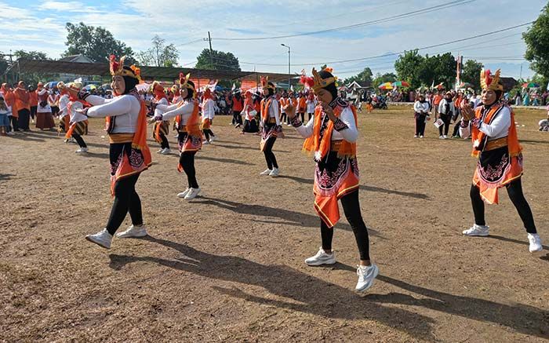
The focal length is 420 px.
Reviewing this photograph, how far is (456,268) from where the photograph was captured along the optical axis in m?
4.35

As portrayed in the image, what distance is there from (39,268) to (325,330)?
299 centimetres

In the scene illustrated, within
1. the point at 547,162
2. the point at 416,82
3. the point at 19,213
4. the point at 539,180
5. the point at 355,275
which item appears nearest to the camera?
the point at 355,275

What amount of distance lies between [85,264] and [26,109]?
1508 cm

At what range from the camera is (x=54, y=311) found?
3.46m

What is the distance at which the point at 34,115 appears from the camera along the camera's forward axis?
2097 centimetres

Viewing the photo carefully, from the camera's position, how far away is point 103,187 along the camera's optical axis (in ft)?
25.5

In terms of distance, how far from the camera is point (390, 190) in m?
7.80

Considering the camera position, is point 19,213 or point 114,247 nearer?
point 114,247

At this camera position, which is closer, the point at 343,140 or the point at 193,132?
the point at 343,140

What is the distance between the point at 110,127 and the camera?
186 inches

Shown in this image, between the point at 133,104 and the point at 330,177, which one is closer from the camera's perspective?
the point at 330,177

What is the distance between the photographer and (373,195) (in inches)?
294

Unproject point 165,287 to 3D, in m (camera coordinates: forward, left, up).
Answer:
(3.94, 1.02, -1.10)

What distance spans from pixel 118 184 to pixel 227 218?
1.83m

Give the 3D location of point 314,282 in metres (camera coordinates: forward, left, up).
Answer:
(4.05, -0.39, -1.07)

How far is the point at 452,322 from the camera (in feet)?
10.9

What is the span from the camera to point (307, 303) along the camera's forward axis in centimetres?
366

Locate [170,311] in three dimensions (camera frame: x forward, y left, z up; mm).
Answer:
(3488, 868, -1173)

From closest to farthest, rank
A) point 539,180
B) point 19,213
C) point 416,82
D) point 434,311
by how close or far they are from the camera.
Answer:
point 434,311
point 19,213
point 539,180
point 416,82

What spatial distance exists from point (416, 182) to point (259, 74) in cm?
3465

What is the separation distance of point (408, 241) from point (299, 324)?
2.36 m

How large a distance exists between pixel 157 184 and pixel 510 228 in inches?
239
